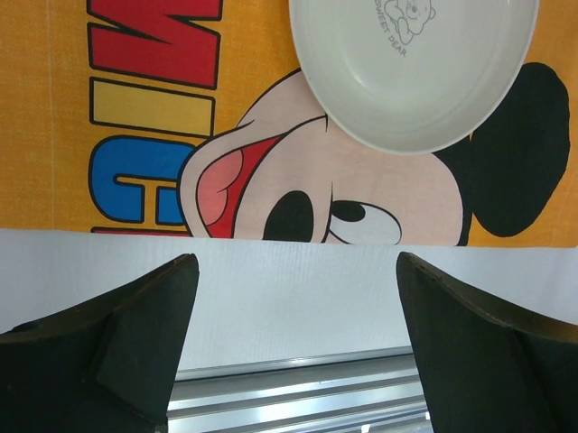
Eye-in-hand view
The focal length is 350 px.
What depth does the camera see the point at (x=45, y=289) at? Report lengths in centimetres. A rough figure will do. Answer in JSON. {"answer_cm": 23}
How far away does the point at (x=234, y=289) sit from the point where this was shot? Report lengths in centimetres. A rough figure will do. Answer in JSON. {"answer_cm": 28}
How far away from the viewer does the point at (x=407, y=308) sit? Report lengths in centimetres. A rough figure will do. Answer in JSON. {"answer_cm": 14}
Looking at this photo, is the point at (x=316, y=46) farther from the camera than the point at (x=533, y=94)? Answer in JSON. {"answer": false}
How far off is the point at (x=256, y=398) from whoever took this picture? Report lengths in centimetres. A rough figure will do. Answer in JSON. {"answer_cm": 32}
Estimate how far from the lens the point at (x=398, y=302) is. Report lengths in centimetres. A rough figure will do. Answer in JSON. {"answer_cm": 35}
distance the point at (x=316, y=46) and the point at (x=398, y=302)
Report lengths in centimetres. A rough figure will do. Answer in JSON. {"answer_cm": 25}
